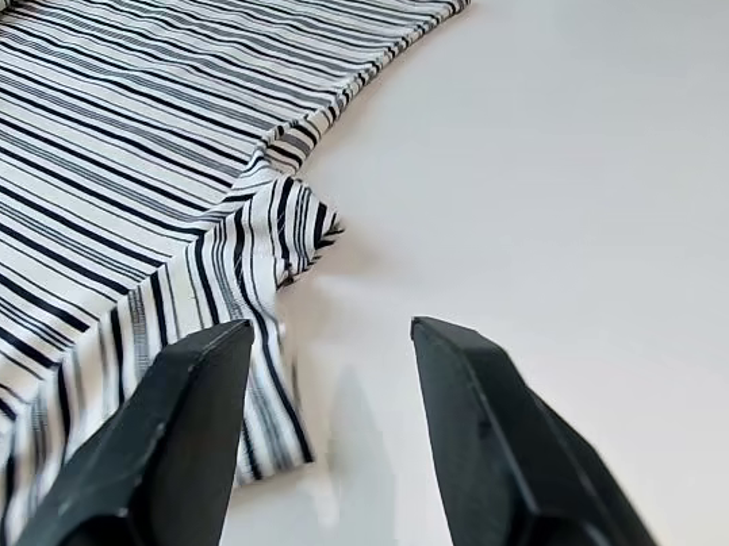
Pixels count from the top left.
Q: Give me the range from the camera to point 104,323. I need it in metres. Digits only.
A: 0.155
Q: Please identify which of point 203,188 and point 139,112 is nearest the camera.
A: point 203,188
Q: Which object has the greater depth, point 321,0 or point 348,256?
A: point 321,0
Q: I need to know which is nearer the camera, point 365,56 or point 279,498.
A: point 279,498
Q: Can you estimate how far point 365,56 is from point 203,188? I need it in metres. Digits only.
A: 0.144
